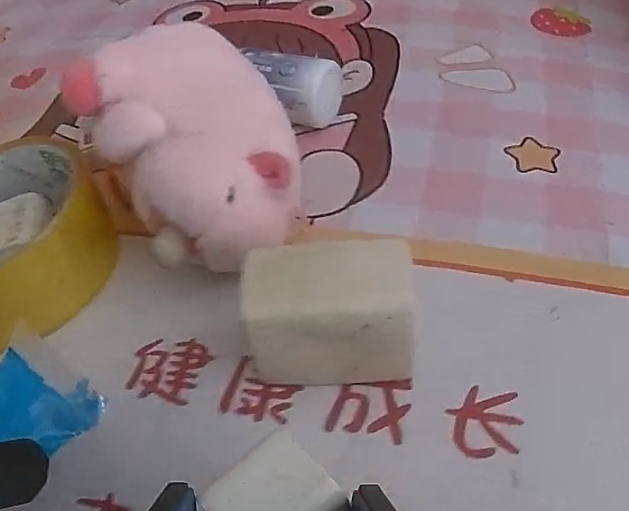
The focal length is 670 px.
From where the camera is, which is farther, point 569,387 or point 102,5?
point 102,5

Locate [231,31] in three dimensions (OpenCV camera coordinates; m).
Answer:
(-0.050, -0.141, 0.403)

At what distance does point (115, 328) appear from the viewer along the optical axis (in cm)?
25.1

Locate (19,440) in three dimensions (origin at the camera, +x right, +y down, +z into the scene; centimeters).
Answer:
(-8.1, 4.9, 16.7)

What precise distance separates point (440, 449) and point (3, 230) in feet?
0.601

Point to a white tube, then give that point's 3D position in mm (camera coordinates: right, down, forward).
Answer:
(301, 83), at (-5, -79, 301)

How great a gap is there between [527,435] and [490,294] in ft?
0.194

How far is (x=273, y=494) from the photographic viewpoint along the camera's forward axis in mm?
138

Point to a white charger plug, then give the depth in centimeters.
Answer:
(277, 506), 13.6 centimeters

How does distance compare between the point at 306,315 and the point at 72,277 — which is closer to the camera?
the point at 306,315

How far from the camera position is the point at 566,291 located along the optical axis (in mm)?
241

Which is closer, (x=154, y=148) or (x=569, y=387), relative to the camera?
(x=569, y=387)

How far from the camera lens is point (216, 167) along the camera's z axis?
0.229m

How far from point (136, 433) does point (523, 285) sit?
0.151 m

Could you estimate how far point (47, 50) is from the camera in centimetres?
42.8

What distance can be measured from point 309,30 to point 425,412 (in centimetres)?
26.1

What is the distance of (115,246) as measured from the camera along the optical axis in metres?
0.275

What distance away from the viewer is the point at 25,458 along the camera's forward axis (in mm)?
162

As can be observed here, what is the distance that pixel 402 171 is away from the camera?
0.965 ft
